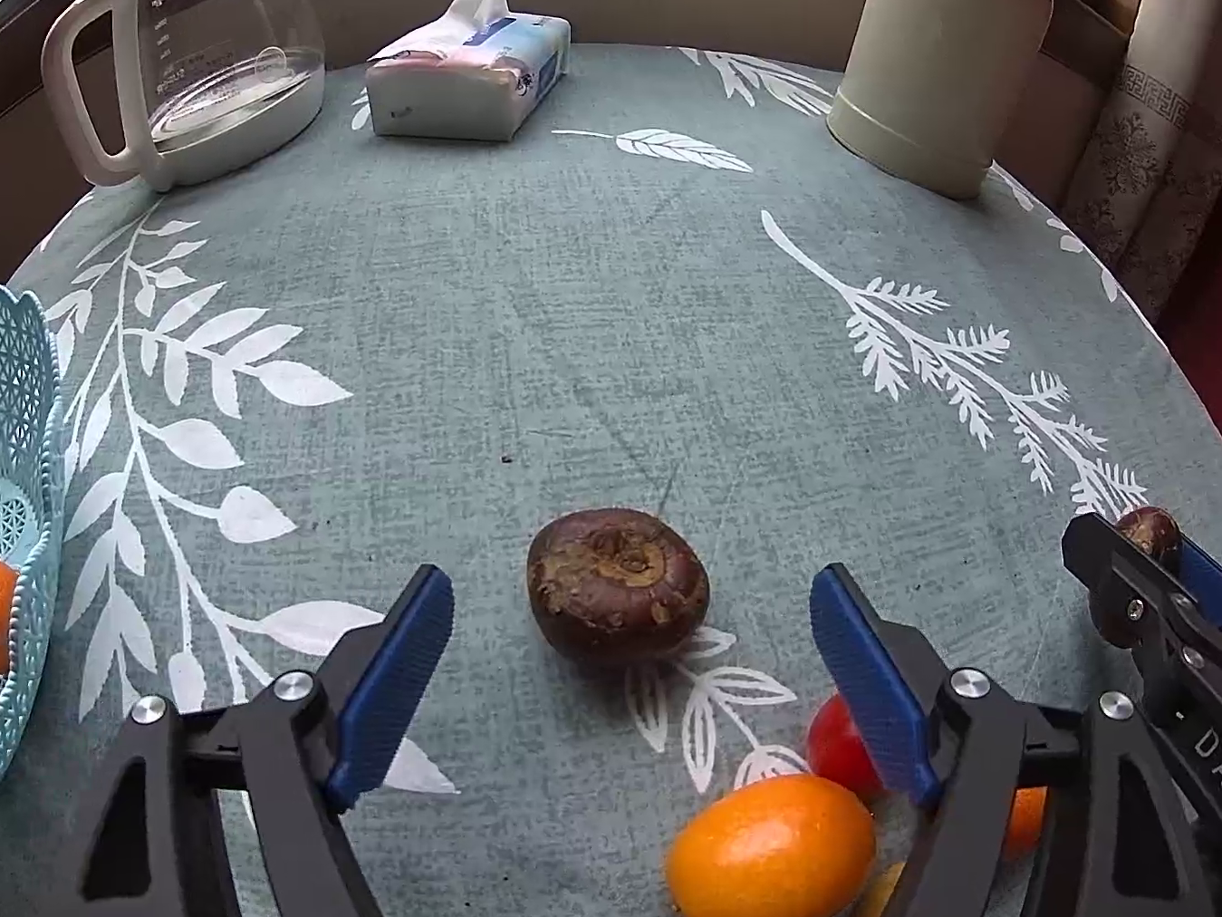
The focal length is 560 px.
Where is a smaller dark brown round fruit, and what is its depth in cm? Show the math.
Location: (615, 583)
Endpoints: (530, 600), (704, 571)
Apparent size = sqrt((704 - 530)**2 + (600 - 571)**2) = 176 px
Real size ~ 4.0 cm
Distance = focal length * real size / apparent size = 560 * 4.0 / 176 = 12.7 cm
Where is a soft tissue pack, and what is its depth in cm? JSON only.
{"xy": [464, 76], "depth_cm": 24.6}
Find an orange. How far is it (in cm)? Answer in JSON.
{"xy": [781, 854], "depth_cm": 7.8}
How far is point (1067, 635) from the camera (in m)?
0.134
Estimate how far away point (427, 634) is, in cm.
9.6
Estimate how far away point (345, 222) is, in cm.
21.7
